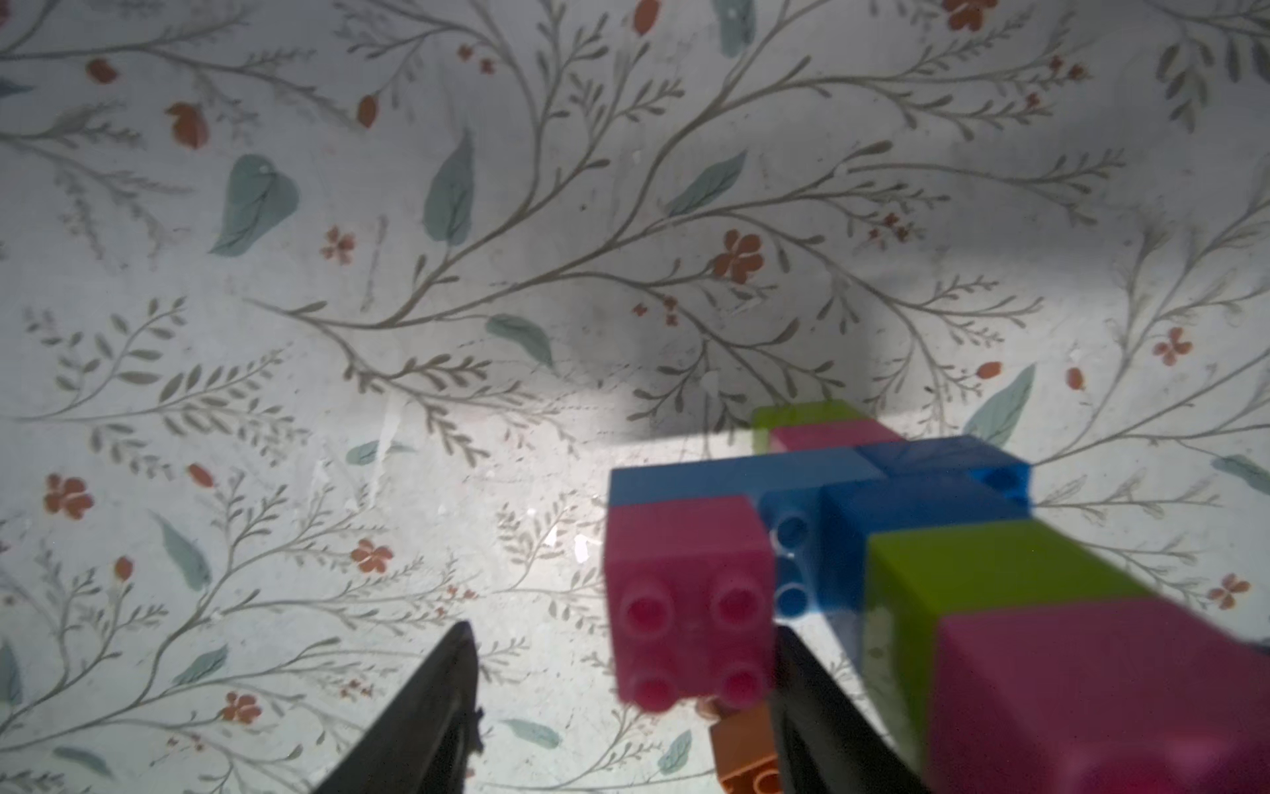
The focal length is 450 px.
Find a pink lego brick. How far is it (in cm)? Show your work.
Location: (690, 564)
Endpoints: (608, 612), (771, 600)
Apparent size = √((771 − 608)² + (612 − 600)²) = 163 px
Actual size ≈ 2.9 cm
Distance = focal length × actual size / apparent size = 450 × 2.9 / 163 = 8.0 cm
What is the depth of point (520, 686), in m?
0.179
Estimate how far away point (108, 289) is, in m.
0.140
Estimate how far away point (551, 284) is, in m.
0.143
